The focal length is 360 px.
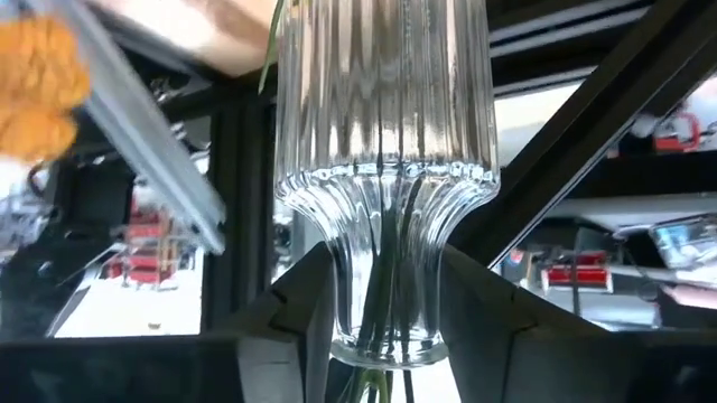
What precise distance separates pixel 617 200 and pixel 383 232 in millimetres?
348

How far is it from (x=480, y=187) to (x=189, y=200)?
15.5 centimetres

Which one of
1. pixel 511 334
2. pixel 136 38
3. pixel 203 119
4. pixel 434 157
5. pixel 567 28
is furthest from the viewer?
pixel 203 119

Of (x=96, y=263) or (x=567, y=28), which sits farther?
(x=96, y=263)

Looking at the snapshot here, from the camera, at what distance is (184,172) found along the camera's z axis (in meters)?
0.19

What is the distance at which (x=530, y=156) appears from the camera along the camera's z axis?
0.429 feet

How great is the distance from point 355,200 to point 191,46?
0.15 m

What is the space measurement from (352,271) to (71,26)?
0.15 meters

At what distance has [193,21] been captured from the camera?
16.7 cm

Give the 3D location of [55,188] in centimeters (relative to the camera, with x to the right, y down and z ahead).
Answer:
(-29.0, -1.0, 34.8)

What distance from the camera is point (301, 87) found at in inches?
3.80

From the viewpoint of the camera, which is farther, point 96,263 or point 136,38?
point 96,263

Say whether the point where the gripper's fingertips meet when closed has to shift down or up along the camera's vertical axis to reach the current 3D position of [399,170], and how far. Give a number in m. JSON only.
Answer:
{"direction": "up", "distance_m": 0.025}

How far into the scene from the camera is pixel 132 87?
164mm

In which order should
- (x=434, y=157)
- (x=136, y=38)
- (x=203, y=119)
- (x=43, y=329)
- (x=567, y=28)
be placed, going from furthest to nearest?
(x=43, y=329)
(x=203, y=119)
(x=136, y=38)
(x=567, y=28)
(x=434, y=157)

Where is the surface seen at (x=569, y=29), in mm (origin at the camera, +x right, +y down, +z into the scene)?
(90, -72, 153)

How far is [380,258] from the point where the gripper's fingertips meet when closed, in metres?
0.02

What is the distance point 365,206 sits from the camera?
8.9 cm

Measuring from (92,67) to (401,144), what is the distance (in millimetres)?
141

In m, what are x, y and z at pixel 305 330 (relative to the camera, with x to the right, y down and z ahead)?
(-0.009, 0.023, 0.064)

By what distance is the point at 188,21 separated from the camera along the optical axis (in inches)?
6.56

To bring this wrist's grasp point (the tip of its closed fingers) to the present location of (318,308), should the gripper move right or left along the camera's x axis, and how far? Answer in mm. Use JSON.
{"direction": "left", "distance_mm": 18}

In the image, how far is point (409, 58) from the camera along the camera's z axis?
8.9cm

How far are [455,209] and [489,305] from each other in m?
0.03

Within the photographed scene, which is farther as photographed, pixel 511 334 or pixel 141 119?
pixel 141 119

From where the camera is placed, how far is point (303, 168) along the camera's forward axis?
9.2 cm

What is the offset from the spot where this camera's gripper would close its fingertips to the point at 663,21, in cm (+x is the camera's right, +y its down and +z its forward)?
(8.8, -7.6, 0.8)
